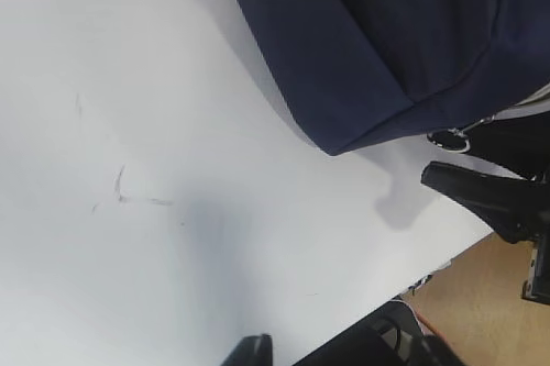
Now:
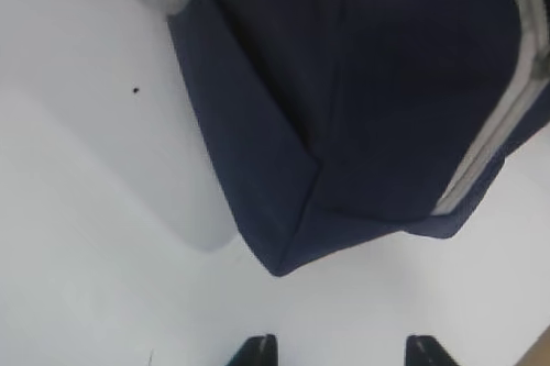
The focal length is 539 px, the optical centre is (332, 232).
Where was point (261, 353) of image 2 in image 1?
on the gripper
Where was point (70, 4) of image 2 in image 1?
out of view
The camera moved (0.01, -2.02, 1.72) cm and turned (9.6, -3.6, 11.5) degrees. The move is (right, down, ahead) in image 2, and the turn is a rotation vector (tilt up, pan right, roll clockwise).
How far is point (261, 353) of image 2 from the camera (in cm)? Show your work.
Same point in image 1: it moves with the camera, so can't triangulate
Depth ≈ 10.6 cm
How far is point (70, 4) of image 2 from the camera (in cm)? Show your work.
Same point in image 1: out of view, so can't triangulate
Depth ≈ 25.9 cm
